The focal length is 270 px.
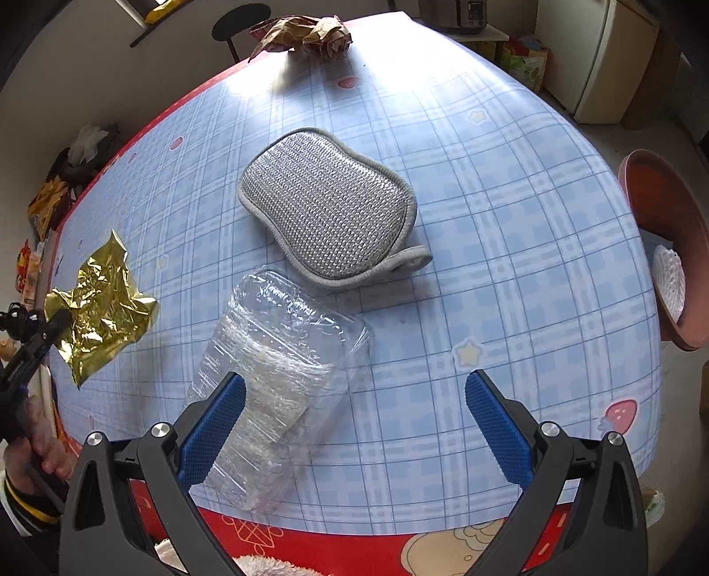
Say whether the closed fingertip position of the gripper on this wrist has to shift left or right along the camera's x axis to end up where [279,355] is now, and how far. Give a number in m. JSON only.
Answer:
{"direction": "left", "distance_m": 0.046}

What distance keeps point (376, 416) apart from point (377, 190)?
14.6 centimetres

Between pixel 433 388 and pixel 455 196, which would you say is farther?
pixel 455 196

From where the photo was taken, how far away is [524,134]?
15.2 cm

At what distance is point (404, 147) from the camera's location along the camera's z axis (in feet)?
0.648

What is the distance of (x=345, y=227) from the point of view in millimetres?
173

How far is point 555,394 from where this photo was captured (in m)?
0.126

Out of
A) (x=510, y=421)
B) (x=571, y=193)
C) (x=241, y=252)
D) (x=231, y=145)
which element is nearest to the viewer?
(x=510, y=421)

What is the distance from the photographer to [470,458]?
0.455 feet

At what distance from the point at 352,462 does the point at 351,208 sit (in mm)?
169

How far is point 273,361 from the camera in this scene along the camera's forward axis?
6.28 inches

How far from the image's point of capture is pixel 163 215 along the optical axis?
0.265 m

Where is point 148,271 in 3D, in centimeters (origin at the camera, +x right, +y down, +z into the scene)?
(-23.7, -2.7, 25.0)

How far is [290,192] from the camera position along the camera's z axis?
19.1 cm

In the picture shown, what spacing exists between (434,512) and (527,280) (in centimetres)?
16.6

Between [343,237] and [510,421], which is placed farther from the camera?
[343,237]

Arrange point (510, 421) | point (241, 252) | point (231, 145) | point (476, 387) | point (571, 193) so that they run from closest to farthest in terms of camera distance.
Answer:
point (510, 421), point (476, 387), point (571, 193), point (241, 252), point (231, 145)

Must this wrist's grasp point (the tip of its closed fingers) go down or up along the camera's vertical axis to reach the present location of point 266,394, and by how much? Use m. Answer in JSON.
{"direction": "down", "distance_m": 0.026}

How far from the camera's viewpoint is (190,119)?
31.3 cm

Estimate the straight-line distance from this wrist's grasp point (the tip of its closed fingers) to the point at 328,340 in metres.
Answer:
0.032

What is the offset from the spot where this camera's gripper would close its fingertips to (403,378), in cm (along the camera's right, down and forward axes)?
(3.0, 1.6, 3.3)

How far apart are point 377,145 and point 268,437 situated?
9.25 inches

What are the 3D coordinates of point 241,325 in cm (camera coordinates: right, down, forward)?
(-7.5, 2.1, 17.2)

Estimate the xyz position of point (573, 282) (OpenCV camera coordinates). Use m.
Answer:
(0.138, -0.007, 0.129)

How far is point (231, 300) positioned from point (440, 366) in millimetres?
147

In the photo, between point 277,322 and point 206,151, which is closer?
point 277,322

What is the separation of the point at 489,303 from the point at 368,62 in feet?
0.995
